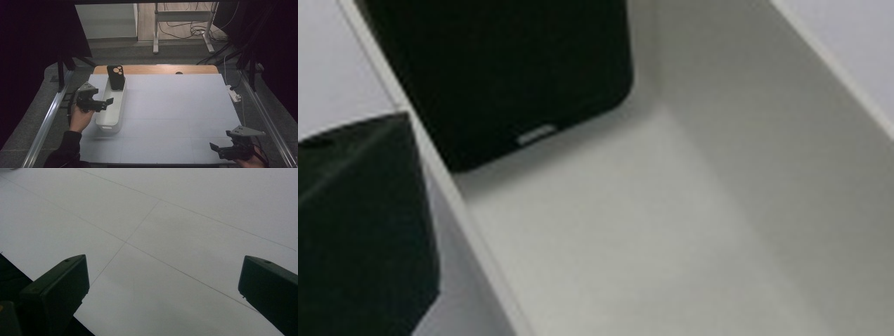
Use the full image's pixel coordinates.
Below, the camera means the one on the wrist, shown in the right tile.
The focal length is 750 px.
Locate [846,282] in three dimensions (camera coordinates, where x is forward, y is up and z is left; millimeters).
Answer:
(207, -33, -72)

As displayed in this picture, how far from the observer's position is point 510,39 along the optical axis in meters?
0.252

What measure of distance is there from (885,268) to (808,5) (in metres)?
0.174

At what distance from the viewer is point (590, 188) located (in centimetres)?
27.1

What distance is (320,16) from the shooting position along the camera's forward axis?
339 mm

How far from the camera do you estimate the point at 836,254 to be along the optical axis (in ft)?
0.677

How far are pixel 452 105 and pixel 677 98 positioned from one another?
77 mm

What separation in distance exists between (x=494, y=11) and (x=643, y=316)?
0.343ft

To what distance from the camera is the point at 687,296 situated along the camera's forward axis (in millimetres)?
243

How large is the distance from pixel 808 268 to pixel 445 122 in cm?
12.6

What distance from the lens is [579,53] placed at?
267 mm

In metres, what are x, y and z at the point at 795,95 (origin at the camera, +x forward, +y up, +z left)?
(0.196, 0.020, -0.053)

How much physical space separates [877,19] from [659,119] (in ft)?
0.382

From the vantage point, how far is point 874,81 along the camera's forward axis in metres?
0.297

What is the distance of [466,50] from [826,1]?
0.168 metres

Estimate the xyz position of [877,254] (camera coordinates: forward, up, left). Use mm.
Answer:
(185, -22, -73)

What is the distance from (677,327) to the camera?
236 mm

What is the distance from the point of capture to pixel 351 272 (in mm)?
80
